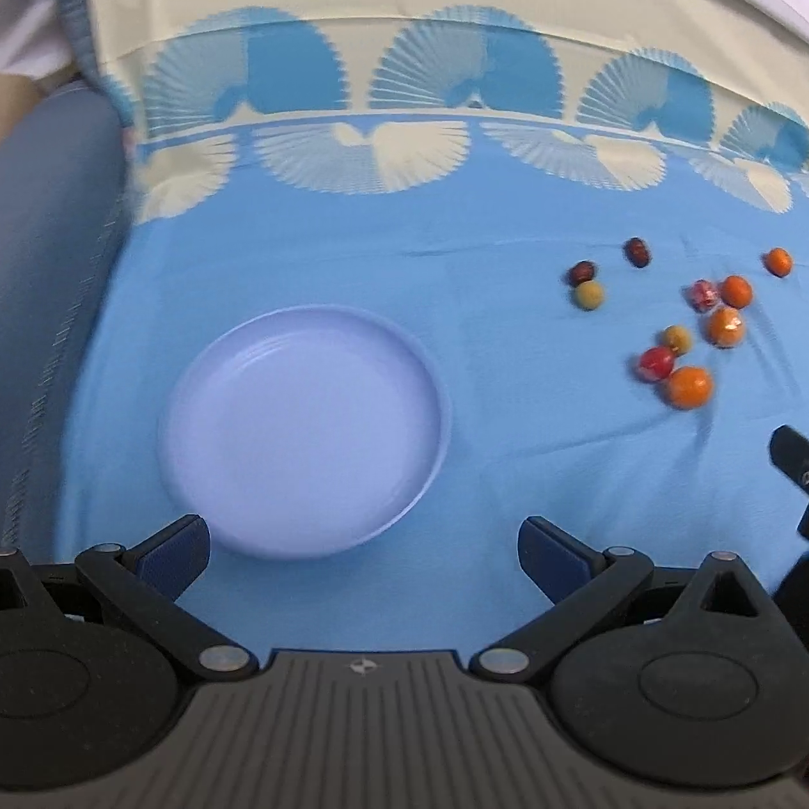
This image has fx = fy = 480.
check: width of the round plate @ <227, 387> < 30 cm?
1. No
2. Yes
2
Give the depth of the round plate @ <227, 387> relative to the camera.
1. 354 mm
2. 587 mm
1
